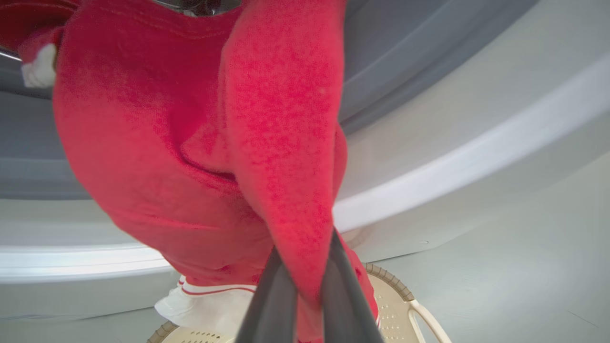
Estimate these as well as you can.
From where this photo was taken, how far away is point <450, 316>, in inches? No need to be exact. Somewhere near 14 in.
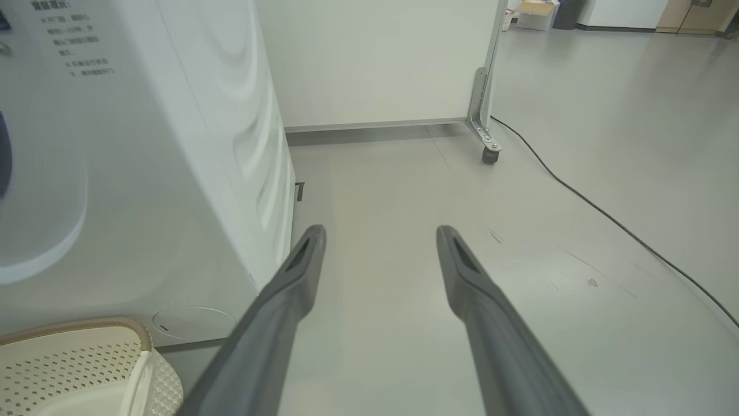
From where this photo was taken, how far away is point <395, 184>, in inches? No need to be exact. Somewhere near 32 in.
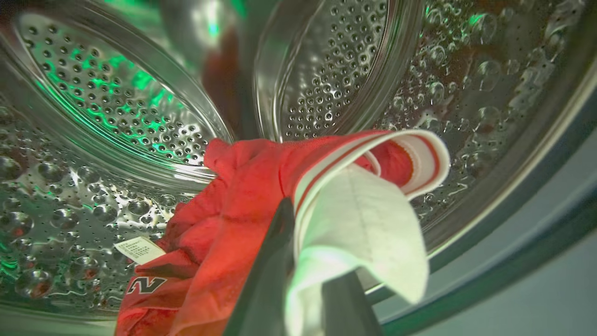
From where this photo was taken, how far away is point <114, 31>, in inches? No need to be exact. Somewhere near 9 in.
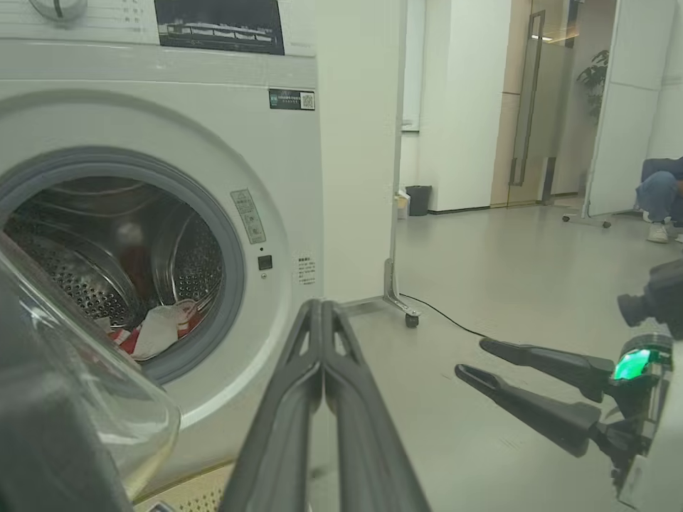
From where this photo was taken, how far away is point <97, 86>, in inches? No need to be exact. Somewhere near 14 in.
